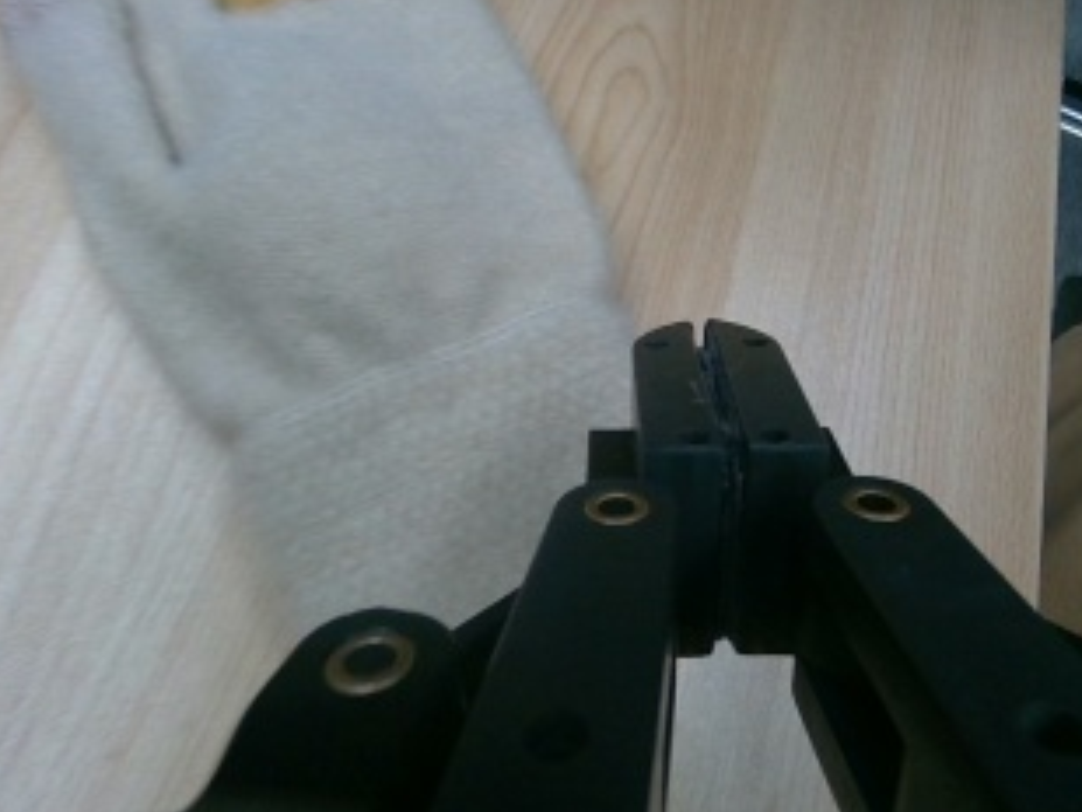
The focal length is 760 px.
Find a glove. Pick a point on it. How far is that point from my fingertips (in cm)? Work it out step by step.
Where the fingertips would meet: pixel (681, 369), depth: about 10.8 cm
Glove: pixel (344, 239), depth: about 13.4 cm
Ahead = object depth - fingertip depth = 13.4 - 10.8 = 2.6 cm
Right of the fingertips: about -5.8 cm
Down from the fingertips: about -2.4 cm
Total distance = sqrt(ahead^2 + right^2 + down^2) = sqrt(2.6^2 + (-5.8)^2 + (-2.4)^2) = 6.8 cm
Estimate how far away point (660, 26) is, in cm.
18.9
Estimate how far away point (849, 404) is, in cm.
16.8
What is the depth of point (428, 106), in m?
0.151
